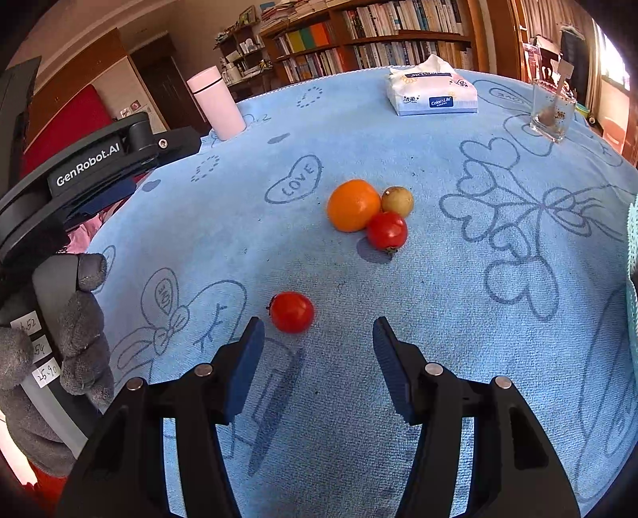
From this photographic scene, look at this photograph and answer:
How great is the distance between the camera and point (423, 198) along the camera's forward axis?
18.4 centimetres

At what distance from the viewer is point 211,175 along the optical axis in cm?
31.9

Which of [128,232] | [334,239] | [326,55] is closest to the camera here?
[334,239]

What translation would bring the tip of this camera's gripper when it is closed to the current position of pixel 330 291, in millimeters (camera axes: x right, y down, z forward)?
(9, -16, 33)

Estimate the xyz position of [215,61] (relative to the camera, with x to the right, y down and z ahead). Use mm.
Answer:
(-1266, -2514, 2120)

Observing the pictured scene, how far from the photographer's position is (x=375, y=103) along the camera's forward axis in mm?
323

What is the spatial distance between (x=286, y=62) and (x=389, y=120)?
1910 millimetres

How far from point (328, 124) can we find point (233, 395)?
342mm

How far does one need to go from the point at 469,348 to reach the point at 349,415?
7.6 cm

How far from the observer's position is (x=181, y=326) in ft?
0.59

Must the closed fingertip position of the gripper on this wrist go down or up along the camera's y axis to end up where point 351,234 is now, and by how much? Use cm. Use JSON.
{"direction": "up", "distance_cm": 5.7}

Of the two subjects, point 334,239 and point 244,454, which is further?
point 334,239

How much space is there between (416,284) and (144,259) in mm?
295

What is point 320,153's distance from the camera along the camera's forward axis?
0.27 metres

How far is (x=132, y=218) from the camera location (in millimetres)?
288

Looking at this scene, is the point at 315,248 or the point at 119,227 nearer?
the point at 315,248

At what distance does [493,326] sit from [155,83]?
14.491 feet

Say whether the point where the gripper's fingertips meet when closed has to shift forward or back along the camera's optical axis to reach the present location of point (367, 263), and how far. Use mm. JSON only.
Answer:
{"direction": "forward", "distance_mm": 38}

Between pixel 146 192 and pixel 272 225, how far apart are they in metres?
0.27

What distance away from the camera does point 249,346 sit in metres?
0.10

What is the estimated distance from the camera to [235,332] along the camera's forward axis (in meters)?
0.17

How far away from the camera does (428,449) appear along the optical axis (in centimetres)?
4.2

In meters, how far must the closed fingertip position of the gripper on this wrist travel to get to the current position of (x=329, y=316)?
0.02

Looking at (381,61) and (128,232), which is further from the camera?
(381,61)

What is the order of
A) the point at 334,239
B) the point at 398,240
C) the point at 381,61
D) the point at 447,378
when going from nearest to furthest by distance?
the point at 447,378 < the point at 398,240 < the point at 334,239 < the point at 381,61

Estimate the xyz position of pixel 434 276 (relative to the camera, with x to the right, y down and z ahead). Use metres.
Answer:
(0.077, 0.010, 0.145)

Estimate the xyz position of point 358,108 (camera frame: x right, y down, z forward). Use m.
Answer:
(0.066, -0.239, 0.326)
